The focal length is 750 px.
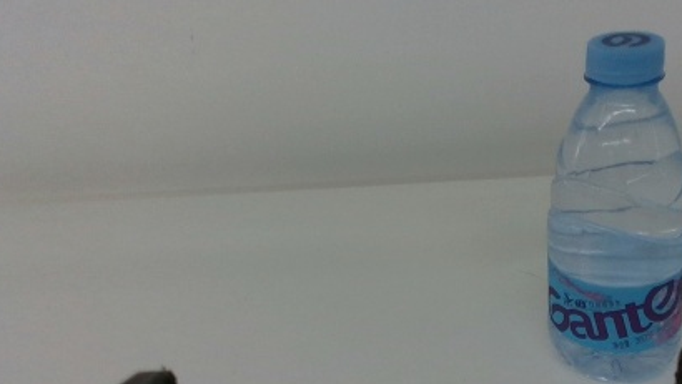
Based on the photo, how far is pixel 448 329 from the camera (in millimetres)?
427

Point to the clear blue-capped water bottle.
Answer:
(621, 218)

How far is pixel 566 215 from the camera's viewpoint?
0.336 metres

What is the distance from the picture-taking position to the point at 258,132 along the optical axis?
0.662m

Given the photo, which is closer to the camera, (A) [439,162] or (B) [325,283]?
(B) [325,283]

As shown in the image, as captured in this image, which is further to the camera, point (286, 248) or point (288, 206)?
point (288, 206)

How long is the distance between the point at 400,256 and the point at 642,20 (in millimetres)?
280

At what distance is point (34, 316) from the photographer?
0.487 metres

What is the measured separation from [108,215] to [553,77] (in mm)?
377

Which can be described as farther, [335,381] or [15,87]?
[15,87]

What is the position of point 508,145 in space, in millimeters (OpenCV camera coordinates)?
(145, -40, 646)

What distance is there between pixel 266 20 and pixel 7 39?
0.215m

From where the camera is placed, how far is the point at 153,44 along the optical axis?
2.089 feet

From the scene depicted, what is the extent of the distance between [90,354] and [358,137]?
0.301 metres

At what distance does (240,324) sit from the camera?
45.5cm

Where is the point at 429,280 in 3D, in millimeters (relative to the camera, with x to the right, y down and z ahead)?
(57, 57, 477)

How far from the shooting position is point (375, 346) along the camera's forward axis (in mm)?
421

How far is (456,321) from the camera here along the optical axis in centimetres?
43.3
